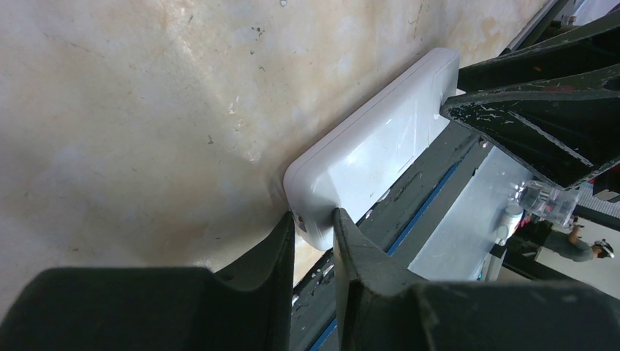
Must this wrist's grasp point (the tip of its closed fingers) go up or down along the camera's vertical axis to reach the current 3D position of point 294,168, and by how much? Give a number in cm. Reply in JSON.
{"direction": "up", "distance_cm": 2.2}

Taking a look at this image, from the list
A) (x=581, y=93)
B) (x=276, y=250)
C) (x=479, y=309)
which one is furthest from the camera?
(x=581, y=93)

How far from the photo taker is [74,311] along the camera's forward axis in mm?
31

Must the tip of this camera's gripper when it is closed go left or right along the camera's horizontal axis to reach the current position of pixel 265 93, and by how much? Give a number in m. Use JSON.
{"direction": "left", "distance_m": 0.018}

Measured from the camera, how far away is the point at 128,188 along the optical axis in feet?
0.302

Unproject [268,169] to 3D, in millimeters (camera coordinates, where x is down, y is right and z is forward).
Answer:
(-3, -19, 131)

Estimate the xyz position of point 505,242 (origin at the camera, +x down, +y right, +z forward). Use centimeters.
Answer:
(14.5, 41.5, 68.2)

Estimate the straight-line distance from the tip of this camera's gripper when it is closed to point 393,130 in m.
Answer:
0.060

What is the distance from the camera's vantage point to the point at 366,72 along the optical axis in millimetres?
153

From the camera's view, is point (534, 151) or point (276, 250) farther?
point (534, 151)

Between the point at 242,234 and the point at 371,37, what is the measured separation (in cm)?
10.7

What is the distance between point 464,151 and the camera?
0.302 metres

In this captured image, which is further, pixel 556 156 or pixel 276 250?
pixel 556 156

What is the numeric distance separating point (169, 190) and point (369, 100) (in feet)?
0.338

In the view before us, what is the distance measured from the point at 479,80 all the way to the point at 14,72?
213 mm

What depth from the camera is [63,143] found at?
7.7 cm

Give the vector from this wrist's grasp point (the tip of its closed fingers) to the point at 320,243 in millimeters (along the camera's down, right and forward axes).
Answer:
(14, 3, 4)

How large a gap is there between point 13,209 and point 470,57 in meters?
0.270

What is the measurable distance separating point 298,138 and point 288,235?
42mm

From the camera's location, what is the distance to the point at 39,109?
0.234ft

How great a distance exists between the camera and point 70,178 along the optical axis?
0.081 m

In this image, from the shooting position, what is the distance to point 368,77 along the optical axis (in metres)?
0.156

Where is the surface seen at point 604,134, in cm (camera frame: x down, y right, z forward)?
(-1.9, 13.7, 14.8)

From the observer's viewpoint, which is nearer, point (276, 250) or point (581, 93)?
point (276, 250)

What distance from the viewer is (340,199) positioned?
0.149 m

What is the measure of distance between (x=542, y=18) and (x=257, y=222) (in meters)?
0.380

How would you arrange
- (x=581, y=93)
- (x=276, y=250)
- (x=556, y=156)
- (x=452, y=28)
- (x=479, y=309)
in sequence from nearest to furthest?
(x=479, y=309), (x=276, y=250), (x=581, y=93), (x=556, y=156), (x=452, y=28)
